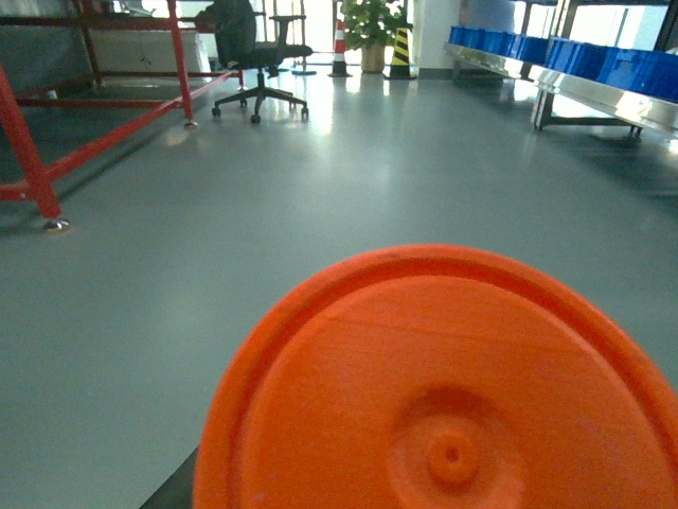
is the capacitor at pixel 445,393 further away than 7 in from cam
nope

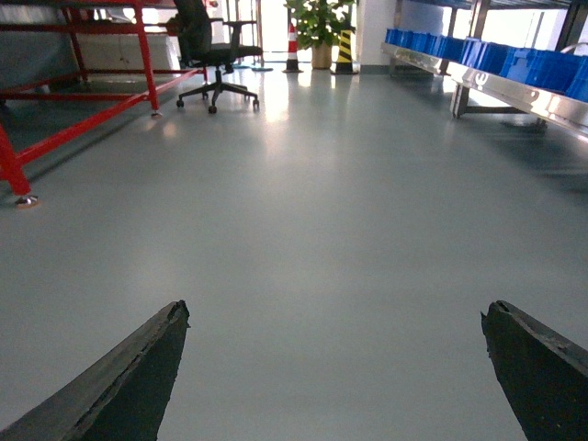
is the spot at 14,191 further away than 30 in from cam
yep

